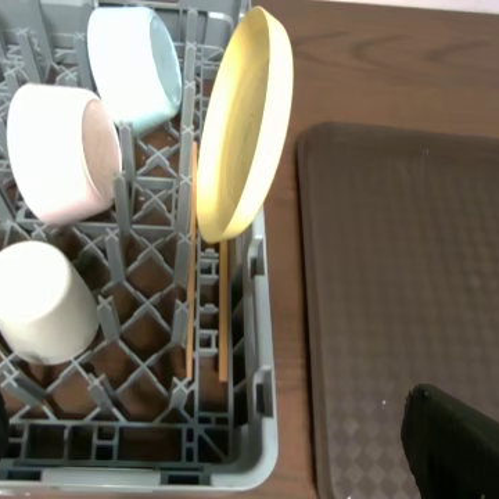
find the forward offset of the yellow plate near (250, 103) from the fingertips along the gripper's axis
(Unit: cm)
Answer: 33.5 centimetres
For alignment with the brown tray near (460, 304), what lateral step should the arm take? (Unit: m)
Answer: right 0.251 metres
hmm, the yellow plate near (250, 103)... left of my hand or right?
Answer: right
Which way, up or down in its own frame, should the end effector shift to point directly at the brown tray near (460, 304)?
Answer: down
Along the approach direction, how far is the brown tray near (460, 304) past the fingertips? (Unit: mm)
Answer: 295 millimetres
